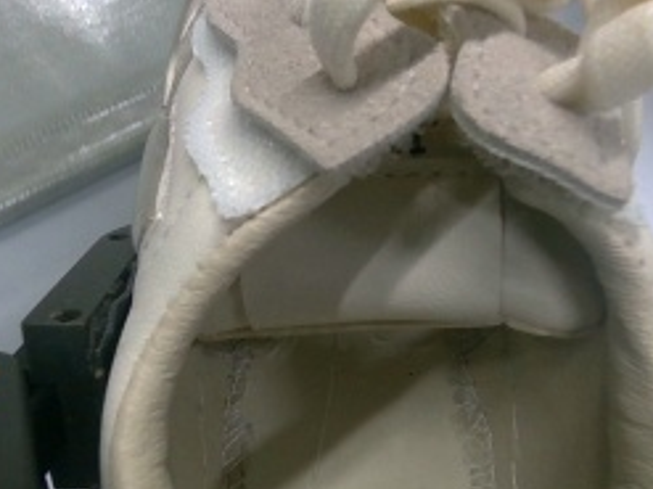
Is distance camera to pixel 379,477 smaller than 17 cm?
yes
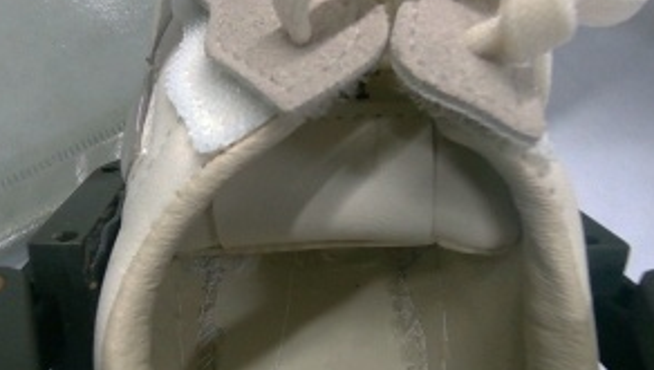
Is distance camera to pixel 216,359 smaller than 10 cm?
yes
